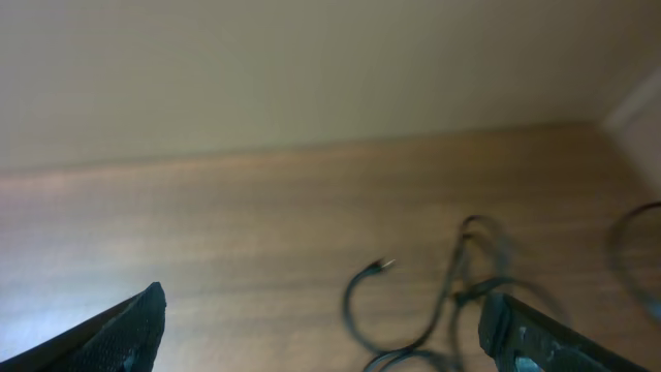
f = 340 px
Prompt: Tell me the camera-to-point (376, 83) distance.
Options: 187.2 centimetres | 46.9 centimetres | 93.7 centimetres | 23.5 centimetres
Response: 46.9 centimetres

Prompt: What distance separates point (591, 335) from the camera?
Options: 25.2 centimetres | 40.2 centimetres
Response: 40.2 centimetres

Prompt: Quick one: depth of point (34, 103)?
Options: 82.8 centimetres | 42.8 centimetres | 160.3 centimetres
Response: 42.8 centimetres

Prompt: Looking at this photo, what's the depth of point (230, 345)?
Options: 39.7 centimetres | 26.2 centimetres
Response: 39.7 centimetres

